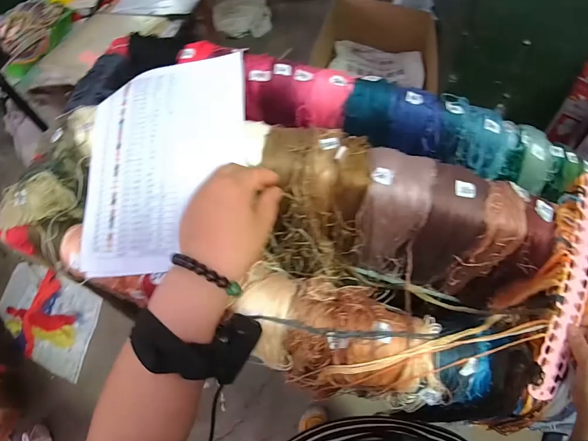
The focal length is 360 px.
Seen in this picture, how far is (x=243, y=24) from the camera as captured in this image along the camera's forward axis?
84.50 inches

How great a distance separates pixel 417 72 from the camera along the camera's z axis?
156.1 cm

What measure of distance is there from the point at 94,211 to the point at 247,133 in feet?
0.715

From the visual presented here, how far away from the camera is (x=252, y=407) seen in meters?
1.252

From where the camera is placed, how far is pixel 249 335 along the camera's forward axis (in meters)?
0.331

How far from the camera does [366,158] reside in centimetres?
41.9

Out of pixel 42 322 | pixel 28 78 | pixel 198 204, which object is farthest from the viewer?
pixel 42 322

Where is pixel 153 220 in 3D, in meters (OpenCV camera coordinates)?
(-0.166, -0.002, 0.407)

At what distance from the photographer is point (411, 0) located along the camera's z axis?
1652 millimetres

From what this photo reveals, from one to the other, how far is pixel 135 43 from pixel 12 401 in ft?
5.546

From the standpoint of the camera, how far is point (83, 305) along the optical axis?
146.0 centimetres

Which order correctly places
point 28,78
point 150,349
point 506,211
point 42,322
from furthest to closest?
point 42,322
point 28,78
point 506,211
point 150,349

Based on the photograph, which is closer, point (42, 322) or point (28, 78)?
point (28, 78)

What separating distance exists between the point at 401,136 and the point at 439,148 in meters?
0.071

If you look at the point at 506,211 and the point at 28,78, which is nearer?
the point at 506,211

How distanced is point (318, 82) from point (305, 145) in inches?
7.77

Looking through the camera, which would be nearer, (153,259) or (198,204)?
(198,204)

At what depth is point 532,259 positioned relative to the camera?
1.289 feet

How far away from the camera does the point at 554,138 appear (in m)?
1.003

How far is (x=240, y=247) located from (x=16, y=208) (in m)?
0.366

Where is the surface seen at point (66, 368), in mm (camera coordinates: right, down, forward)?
(-1049, 667, 1327)

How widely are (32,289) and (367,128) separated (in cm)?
178.4

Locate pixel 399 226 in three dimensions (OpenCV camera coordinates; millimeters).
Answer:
(128, 6, 429)
